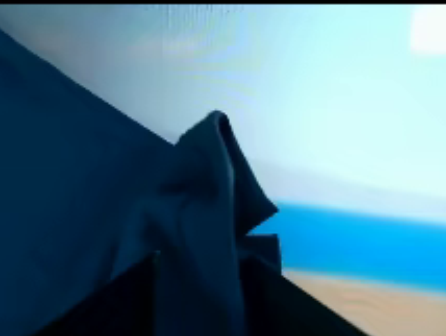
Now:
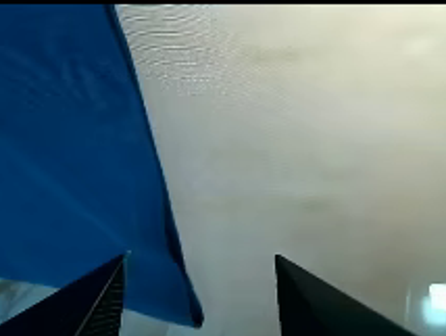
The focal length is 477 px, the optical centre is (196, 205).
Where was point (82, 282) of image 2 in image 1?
on the gripper
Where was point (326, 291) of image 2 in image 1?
on the gripper
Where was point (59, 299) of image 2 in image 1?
on the gripper
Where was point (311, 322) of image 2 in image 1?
on the gripper
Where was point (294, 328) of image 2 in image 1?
on the gripper
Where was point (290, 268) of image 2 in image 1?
on the gripper
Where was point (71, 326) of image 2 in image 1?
on the gripper
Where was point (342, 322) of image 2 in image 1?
on the gripper
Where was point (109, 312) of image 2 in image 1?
on the gripper
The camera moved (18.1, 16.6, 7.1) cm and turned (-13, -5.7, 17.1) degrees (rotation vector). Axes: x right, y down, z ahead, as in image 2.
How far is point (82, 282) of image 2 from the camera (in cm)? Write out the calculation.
In image 1: it moves with the camera, so can't triangulate
Depth by eye ≈ 16.5 cm
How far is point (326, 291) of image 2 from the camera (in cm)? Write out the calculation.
In image 1: it moves with the camera, so can't triangulate
Depth by eye ≈ 16.0 cm
